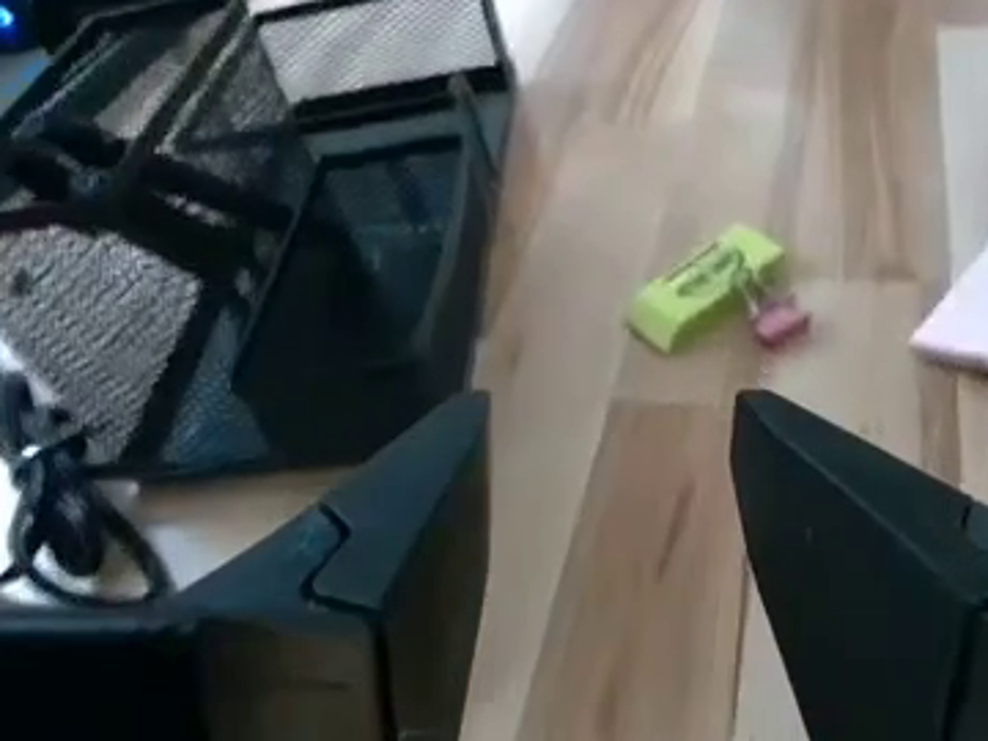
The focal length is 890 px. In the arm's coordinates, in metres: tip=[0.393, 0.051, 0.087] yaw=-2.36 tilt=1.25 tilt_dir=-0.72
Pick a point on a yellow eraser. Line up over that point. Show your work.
Yellow eraser: pixel (687, 297)
Going straight down, the gripper lands: below the image
Offset right in the image ~ 0.012 m
Offset up in the image ~ 0.127 m
Image right, in the arm's axes = (cos(yaw), sin(yaw)) = (cos(-2.36), sin(-2.36)) = (-0.710, -0.704)
Image up, in the arm's axes = (-sin(yaw), cos(yaw)) = (0.704, -0.710)
Move = offset right * image right + offset up * image up = 0.012 * (-0.710, -0.704) + 0.127 * (0.704, -0.710) = (0.081, -0.099) m
Target = tip + move = (0.393, 0.051) + (0.081, -0.099) = (0.474, -0.048) m
Distance to move = sqrt(0.081**2 + (-0.099)**2) = 0.128 m
Lined up to begin with (within 0.02 m)? 0.128 >= 0.02, so no
